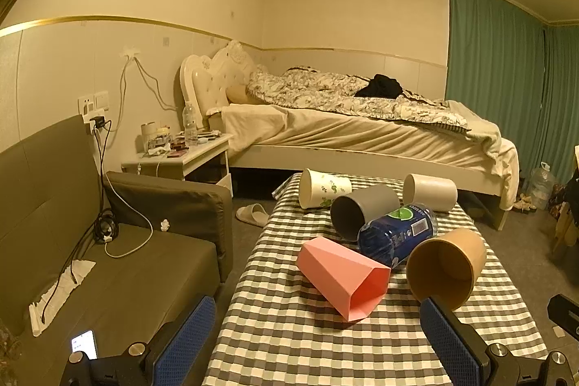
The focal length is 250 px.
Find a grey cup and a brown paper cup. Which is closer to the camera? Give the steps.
Grey cup: at (377, 197), depth ≈ 37.1 cm
Brown paper cup: at (444, 267), depth ≈ 31.2 cm
Compare the depths: 31.2 < 37.1
Closer: brown paper cup
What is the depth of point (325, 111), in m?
1.316
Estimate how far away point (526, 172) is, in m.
2.434
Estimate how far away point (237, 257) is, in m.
1.104
